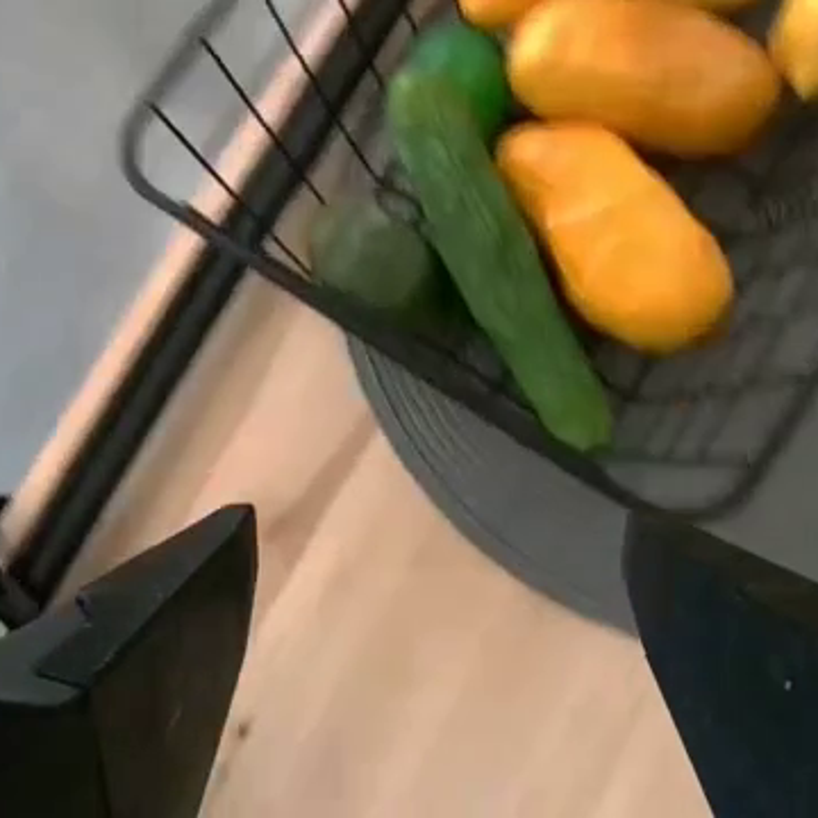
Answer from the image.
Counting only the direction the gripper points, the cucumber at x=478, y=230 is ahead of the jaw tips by 0.196 m.
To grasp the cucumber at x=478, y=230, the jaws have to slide right.
